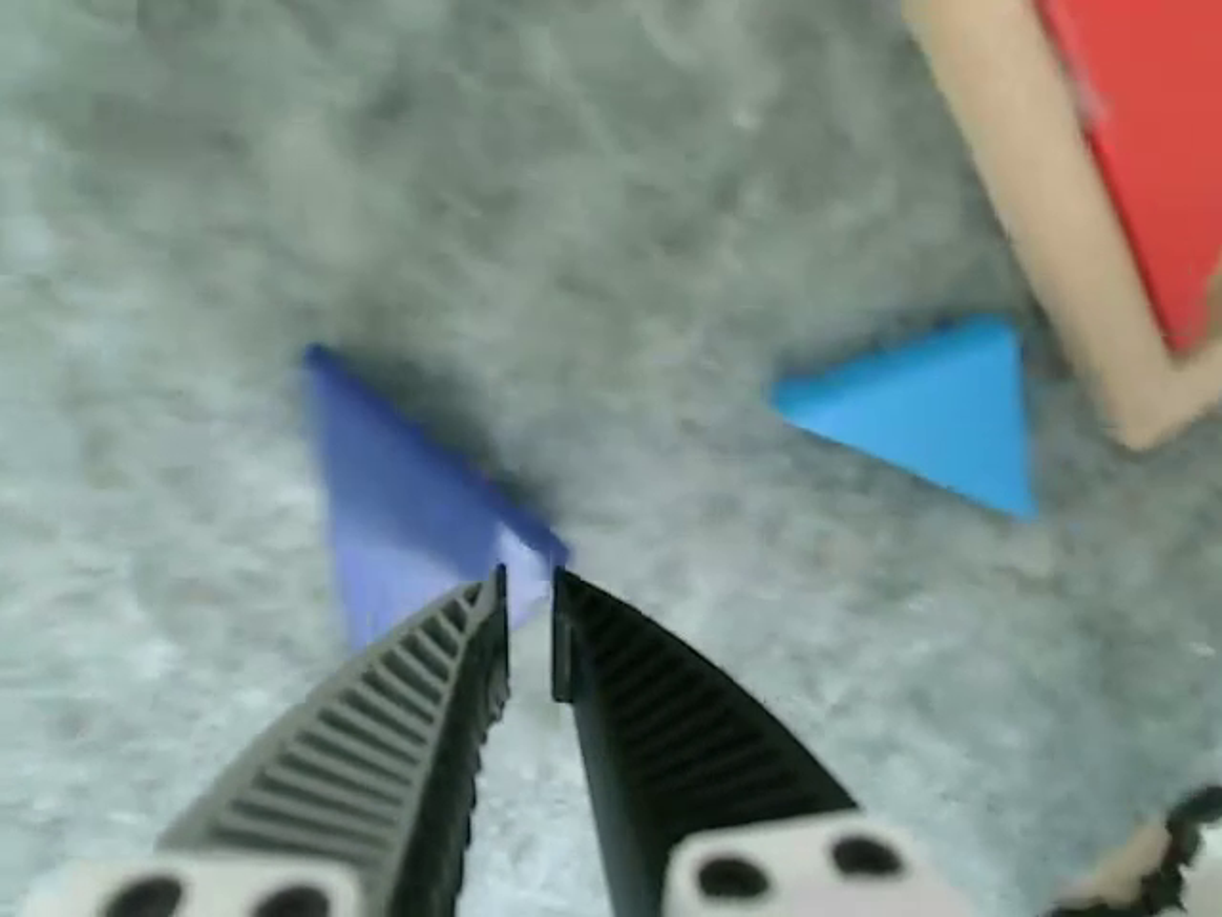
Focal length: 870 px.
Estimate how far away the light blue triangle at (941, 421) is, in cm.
14.1
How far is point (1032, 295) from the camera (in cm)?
14.4
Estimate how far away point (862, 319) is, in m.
0.140
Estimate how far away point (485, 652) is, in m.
0.110
